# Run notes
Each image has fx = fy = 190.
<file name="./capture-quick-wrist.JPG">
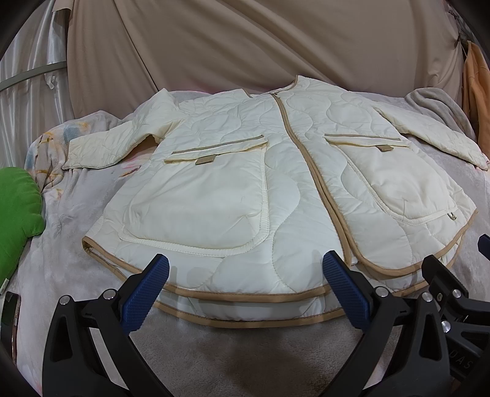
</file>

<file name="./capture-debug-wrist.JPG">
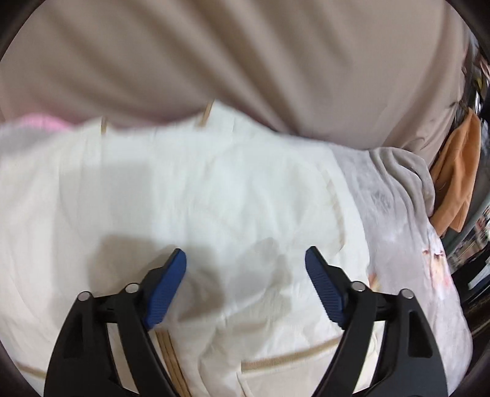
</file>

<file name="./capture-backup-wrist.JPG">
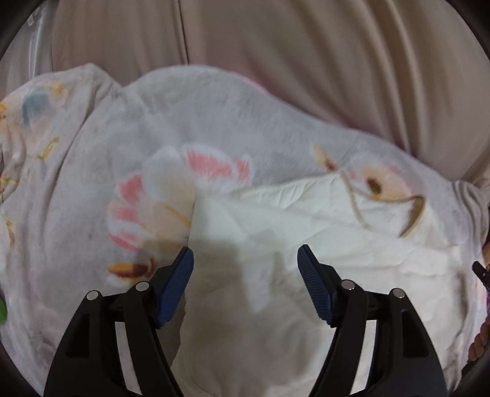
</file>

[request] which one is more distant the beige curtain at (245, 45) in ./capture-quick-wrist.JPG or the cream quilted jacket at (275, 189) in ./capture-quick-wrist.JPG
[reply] the beige curtain
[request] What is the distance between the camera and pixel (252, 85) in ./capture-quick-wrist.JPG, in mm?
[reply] 557 millimeters
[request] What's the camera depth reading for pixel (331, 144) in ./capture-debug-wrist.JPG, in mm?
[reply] 376 millimeters
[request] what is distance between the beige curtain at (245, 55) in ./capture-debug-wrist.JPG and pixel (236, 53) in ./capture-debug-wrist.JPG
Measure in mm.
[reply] 15 millimeters
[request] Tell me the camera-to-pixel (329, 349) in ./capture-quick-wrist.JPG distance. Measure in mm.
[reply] 91 millimeters
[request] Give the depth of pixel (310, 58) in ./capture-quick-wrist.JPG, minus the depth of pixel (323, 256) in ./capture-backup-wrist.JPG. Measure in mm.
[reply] 270 millimeters
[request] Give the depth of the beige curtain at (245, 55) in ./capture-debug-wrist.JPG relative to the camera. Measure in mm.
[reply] 215 millimeters
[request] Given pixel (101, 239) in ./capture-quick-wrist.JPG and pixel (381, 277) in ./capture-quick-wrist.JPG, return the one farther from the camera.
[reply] pixel (101, 239) in ./capture-quick-wrist.JPG
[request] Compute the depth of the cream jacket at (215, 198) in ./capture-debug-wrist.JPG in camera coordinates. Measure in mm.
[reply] 197 millimeters
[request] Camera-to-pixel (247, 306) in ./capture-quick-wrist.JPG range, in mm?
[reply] 117 millimeters
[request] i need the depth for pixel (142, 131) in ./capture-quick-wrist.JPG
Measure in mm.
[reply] 345 millimeters
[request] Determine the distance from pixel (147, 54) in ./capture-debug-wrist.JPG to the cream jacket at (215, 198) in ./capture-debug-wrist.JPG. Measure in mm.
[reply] 219 millimeters
